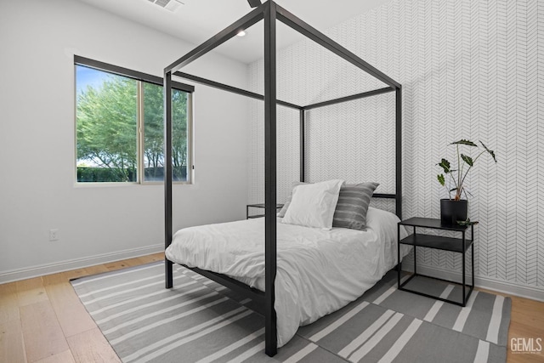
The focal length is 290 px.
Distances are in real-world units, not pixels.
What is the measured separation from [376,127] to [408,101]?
37 centimetres

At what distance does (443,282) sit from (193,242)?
85.0 inches

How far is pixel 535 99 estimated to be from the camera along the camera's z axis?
2150 mm

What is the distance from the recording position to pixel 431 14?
266 cm

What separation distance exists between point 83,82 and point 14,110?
75cm

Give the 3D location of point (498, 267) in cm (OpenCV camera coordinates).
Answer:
(183, 69, 233)

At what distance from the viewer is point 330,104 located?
3.27 meters

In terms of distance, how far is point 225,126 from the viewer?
167 inches

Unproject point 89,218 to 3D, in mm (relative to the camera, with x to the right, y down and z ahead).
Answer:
(-1894, 380, 2990)

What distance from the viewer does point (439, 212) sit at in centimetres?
262

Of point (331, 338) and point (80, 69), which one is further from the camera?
point (80, 69)

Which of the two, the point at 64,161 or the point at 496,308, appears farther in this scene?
the point at 64,161

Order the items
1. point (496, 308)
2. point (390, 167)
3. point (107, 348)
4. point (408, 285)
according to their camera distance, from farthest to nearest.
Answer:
point (390, 167) → point (408, 285) → point (496, 308) → point (107, 348)

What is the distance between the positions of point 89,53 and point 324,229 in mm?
2935

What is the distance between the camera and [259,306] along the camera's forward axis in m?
1.61

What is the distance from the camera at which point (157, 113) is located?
11.8 feet

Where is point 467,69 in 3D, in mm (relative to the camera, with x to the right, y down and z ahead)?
(1674, -958, 2459)

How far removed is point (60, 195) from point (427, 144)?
3555 mm

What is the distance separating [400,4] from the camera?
112 inches

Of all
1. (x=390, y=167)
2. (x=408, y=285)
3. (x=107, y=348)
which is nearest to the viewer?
(x=107, y=348)

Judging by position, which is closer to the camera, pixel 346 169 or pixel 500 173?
pixel 500 173

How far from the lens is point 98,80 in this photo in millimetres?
3197

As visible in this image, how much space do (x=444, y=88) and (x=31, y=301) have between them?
379 centimetres
